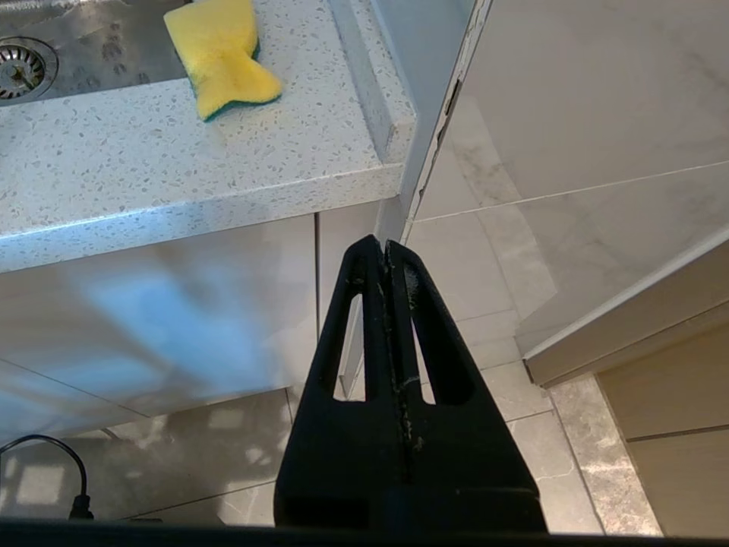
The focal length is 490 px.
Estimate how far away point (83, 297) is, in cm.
43.3
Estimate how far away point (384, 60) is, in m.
0.324
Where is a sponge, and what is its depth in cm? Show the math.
Location: (209, 25)
Endpoints: (185, 68), (257, 43)
Size in pixels = √((257 - 185)² + (68 - 43)²) = 76 px
Physical size ≈ 5.4 cm
Distance = focal length × physical size / size in pixels = 490 × 5.4 / 76 = 34.8 cm
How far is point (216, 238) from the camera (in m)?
0.380
